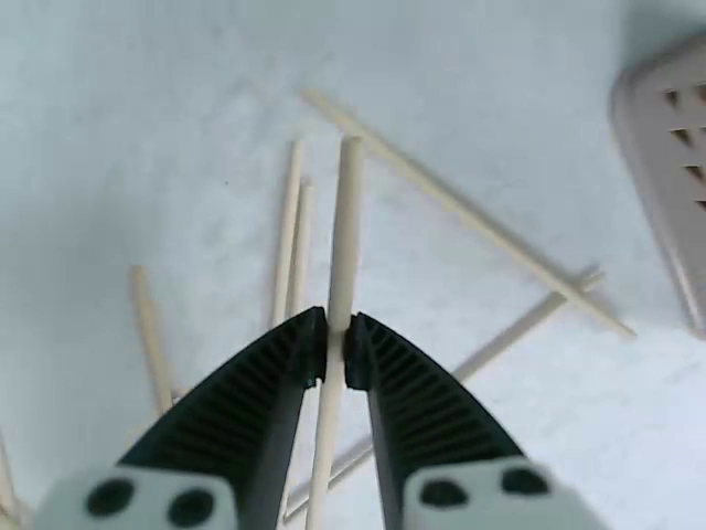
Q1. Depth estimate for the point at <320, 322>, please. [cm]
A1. The camera is 13.5 cm from the point at <320, 322>.

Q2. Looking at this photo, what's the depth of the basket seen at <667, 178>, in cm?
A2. Approximately 23.7 cm.

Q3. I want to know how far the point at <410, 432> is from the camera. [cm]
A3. The point at <410, 432> sits about 9.1 cm away.

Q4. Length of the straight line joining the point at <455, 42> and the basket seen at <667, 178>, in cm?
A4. Looks like 11.9 cm.

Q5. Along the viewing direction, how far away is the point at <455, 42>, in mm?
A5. It's 236 mm away.

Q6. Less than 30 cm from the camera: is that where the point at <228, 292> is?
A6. yep

